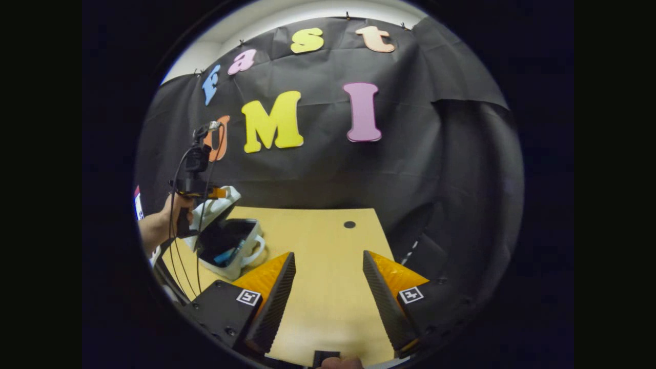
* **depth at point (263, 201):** 94.1 centimeters
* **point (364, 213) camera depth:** 85.8 centimeters
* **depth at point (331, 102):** 68.6 centimeters
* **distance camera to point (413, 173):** 79.9 centimeters
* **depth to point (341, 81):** 62.7 centimeters
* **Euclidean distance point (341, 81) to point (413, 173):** 65.2 centimeters
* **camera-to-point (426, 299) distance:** 6.3 centimeters
